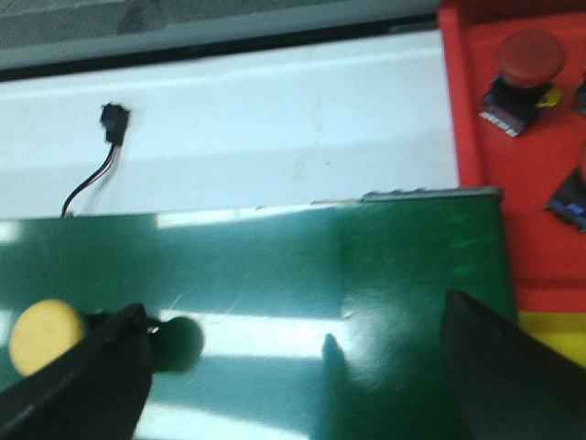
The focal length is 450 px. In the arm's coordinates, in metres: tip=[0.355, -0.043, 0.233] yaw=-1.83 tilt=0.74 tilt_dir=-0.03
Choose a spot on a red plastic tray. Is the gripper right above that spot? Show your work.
Red plastic tray: pixel (529, 164)
Where the gripper would land: (358, 358)
Offset right in the picture ≈ 0.125 m
Offset up in the picture ≈ 0.130 m
Picture right, in the arm's axes = (cos(yaw), sin(yaw)) = (cos(-1.83), sin(-1.83)) = (-0.256, -0.967)
Picture up, in the arm's axes = (-sin(yaw), cos(yaw)) = (0.967, -0.256)
Move = offset right * picture right + offset up * picture up = 0.125 * (-0.256, -0.967) + 0.130 * (0.967, -0.256) = (0.094, -0.154) m
New position = tip + move = (0.355, -0.043) + (0.094, -0.154) = (0.449, -0.197) m
Length of the move = sqrt(0.094^2 + (-0.154)^2) = 0.180 m
Lined up (within 0.02 m)? 0.180 >= 0.02, so no
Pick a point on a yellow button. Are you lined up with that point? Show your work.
Yellow button: pixel (49, 327)
Where the gripper would land: (358, 358)
Offset right in the picture ≈ -0.152 m
Offset up in the picture ≈ 0.018 m
Picture right, in the arm's axes = (cos(yaw), sin(yaw)) = (cos(-1.83), sin(-1.83)) = (-0.256, -0.967)
Picture up, in the arm's axes = (-sin(yaw), cos(yaw)) = (0.967, -0.256)
Move = offset right * picture right + offset up * picture up = -0.152 * (-0.256, -0.967) + 0.018 * (0.967, -0.256) = (0.056, 0.142) m
New position = tip + move = (0.355, -0.043) + (0.056, 0.142) = (0.411, 0.099) m
Length of the move = sqrt(0.056^2 + 0.142^2) = 0.153 m
Lined up (within 0.02 m)? 0.153 >= 0.02, so no
